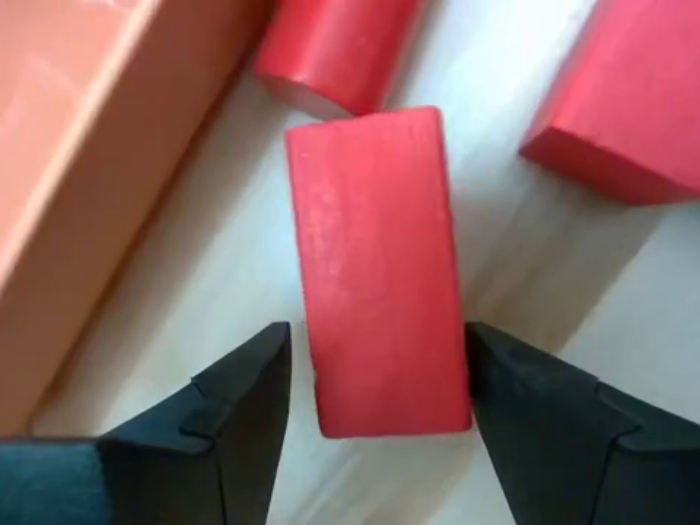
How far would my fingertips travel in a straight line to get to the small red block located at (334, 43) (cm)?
6.6cm
